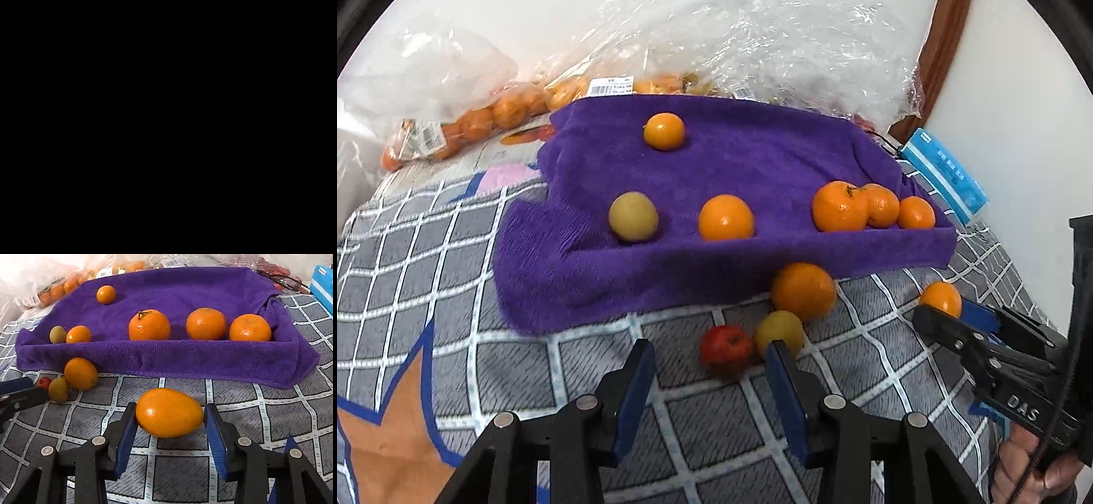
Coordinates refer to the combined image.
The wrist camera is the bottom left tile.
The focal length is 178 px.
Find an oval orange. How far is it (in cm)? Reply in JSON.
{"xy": [170, 416], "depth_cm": 9.8}
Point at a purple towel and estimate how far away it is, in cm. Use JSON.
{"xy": [168, 364], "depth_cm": 15.4}
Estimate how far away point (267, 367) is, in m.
0.134
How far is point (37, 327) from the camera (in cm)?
20.8
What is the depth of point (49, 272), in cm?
30.3
